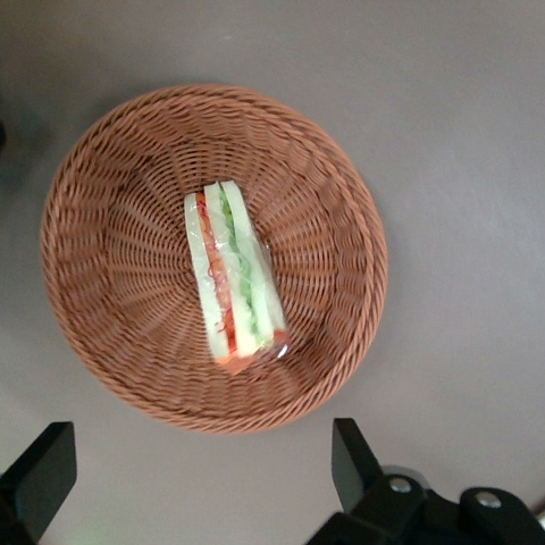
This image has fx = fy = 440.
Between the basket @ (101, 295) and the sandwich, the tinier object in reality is the sandwich.
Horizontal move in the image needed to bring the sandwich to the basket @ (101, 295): left.
